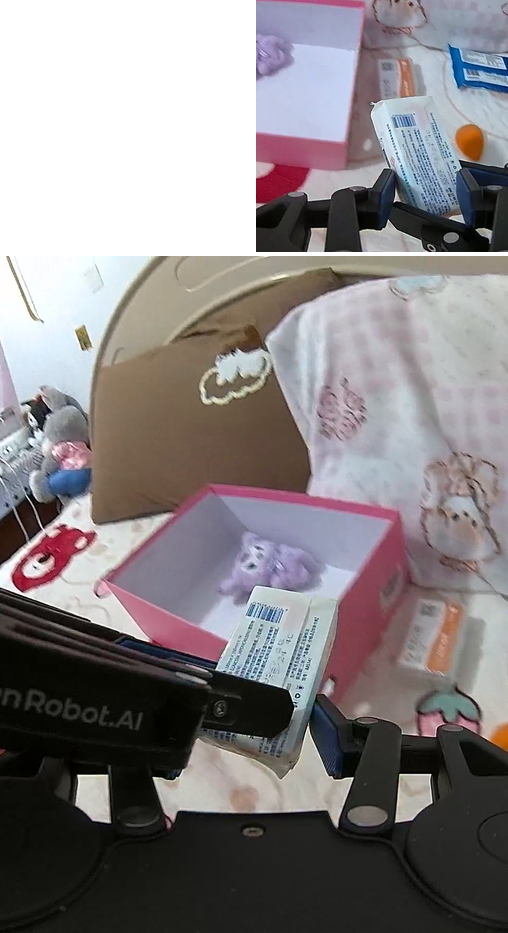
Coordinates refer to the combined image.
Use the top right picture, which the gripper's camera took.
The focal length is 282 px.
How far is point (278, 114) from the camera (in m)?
0.36
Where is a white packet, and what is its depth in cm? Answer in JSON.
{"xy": [416, 149], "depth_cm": 16.0}
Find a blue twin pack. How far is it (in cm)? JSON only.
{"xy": [484, 69], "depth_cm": 46.1}
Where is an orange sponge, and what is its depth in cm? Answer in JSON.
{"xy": [469, 140], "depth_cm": 38.5}
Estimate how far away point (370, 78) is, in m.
0.43
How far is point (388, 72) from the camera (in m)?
0.40
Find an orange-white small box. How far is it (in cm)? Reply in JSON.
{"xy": [399, 76], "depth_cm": 40.4}
